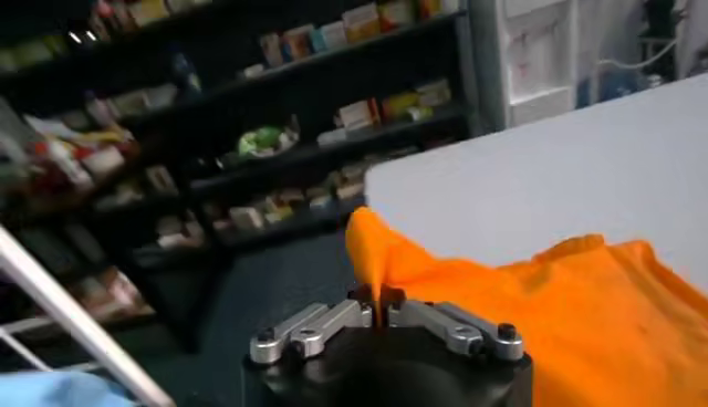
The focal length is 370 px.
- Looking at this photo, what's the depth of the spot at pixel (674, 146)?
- 1.4 ft.
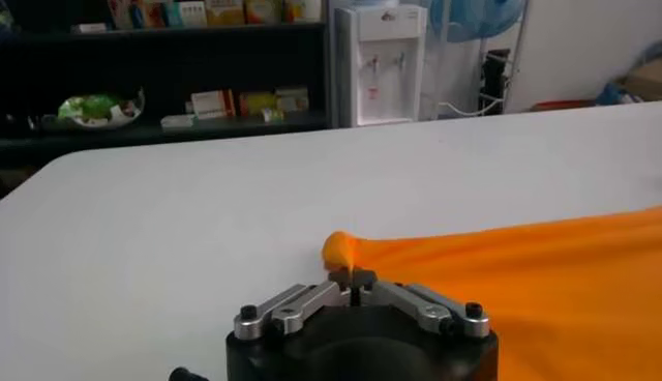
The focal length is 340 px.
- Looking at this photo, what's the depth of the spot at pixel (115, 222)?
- 1.0 ft.
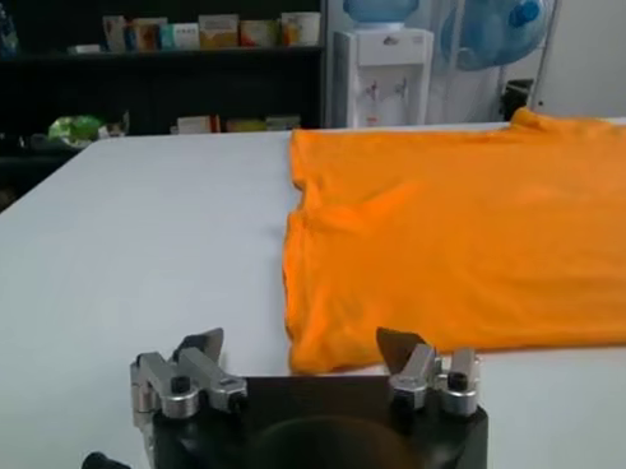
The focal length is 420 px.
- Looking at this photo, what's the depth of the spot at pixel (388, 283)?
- 1.0 ft.
